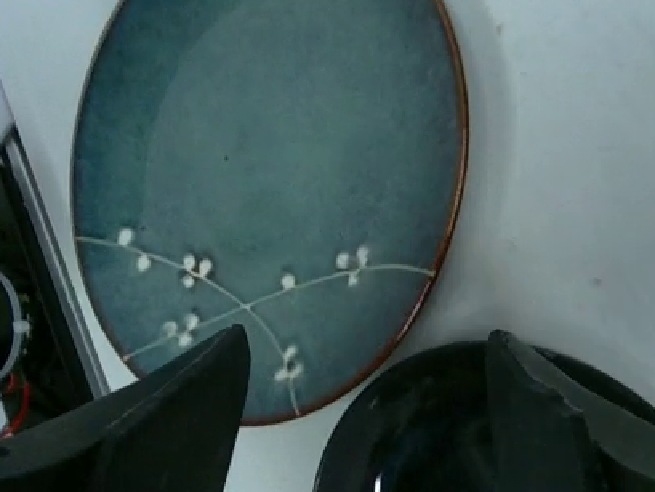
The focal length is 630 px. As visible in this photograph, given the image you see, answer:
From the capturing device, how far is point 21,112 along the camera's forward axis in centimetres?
41.5

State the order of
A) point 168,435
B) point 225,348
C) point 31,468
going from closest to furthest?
point 31,468 < point 168,435 < point 225,348

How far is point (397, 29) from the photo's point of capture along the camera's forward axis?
0.225 meters

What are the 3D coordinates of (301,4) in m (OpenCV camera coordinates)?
(-0.010, -0.098, 0.260)

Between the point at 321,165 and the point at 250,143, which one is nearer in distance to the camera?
the point at 321,165

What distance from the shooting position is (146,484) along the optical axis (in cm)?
9.4

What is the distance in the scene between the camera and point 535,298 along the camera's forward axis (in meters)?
0.206

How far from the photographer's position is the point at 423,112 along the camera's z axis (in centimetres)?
21.7

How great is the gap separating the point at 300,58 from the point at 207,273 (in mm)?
103

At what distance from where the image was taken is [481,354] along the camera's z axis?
20.0 cm

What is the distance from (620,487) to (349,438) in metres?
0.173

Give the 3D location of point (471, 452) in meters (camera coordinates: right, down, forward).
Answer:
(0.050, 0.072, 0.212)

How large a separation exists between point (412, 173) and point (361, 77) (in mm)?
48

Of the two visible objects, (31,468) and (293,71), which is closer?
(31,468)

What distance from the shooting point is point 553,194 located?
0.204m

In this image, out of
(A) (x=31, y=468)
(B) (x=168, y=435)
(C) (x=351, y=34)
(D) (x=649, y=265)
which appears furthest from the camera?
(C) (x=351, y=34)

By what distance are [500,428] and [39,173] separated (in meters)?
0.350

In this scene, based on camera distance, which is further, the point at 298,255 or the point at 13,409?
the point at 13,409

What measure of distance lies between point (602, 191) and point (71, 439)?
0.558 ft

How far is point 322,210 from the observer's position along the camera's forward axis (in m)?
0.254

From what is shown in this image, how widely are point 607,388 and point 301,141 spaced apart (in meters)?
0.153

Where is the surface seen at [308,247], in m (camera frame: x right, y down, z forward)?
(-0.007, 0.001, 0.258)

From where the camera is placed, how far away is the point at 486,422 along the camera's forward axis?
0.207m
